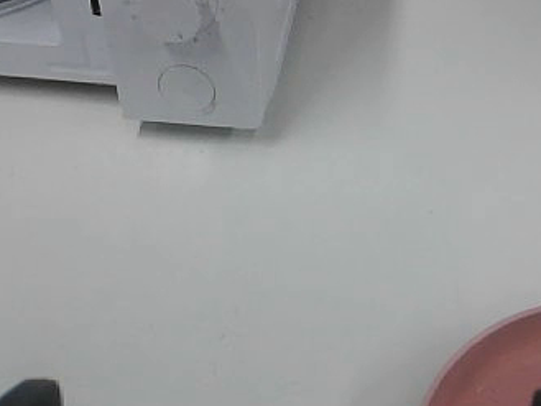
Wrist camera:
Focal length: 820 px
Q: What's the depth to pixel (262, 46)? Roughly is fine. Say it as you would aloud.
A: Forty-nine centimetres
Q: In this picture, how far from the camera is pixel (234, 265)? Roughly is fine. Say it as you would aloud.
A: Forty-six centimetres
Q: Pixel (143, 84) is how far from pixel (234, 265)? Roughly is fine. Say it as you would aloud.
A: Thirteen centimetres
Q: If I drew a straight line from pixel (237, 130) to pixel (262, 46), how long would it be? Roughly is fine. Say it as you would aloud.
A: Eight centimetres
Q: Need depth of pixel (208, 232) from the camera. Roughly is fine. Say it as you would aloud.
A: Forty-eight centimetres
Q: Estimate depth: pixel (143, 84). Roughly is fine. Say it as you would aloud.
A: Fifty-two centimetres
